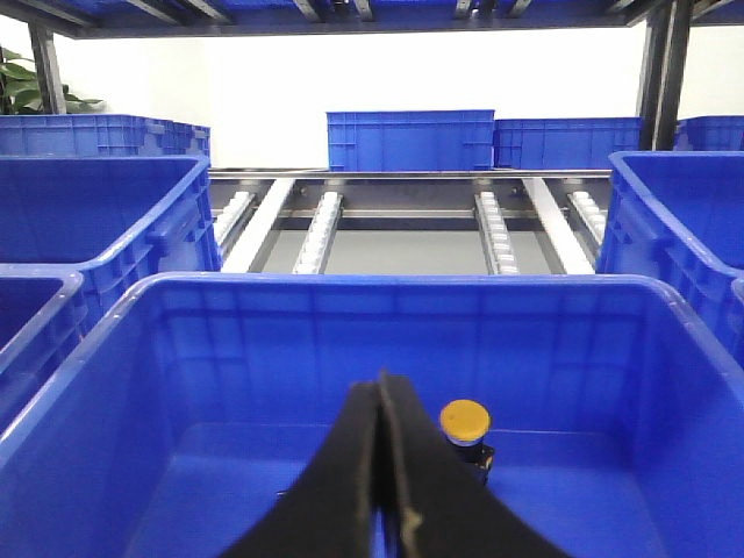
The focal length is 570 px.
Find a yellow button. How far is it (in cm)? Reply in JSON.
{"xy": [463, 419], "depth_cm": 44.0}
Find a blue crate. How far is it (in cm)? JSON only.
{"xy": [536, 142], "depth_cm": 177.0}
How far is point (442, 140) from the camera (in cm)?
146.4
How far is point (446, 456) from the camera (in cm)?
8.4
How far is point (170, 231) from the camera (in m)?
0.629
